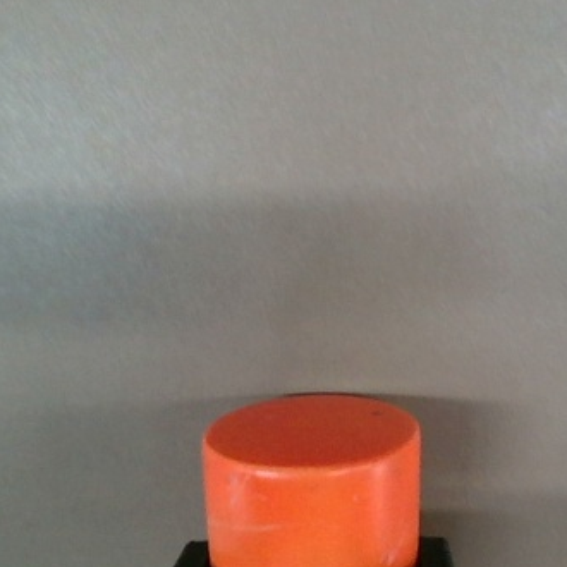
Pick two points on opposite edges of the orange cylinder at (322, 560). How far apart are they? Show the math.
Physical size ≈ 4.2 cm
Endpoints: (211, 562), (417, 560)
Size in pixels = √((417 − 211)² + (562 − 560)²) = 206 px
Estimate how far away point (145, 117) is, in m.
0.152
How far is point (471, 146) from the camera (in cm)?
14.8
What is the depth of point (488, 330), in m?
0.157
